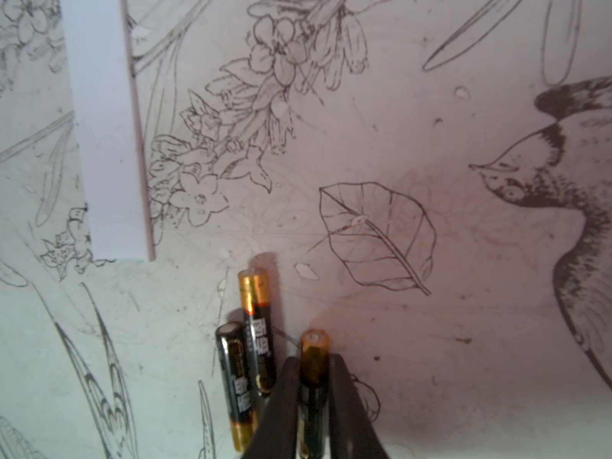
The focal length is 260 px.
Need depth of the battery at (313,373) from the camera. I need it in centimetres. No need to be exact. Relative to the camera, the battery at (313,373) sits at a depth of 9 cm.
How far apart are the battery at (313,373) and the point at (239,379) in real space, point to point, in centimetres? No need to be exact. As the crow flies, the battery at (313,373) to the point at (239,379) is 3 cm.
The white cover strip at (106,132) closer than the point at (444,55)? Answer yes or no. No.
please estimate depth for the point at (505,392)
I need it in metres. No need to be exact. In camera coordinates, the point at (505,392) has a depth of 0.09 m.
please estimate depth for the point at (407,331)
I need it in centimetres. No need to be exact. The point at (407,331) appears at a camera distance of 9 cm.
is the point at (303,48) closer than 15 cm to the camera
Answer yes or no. Yes.
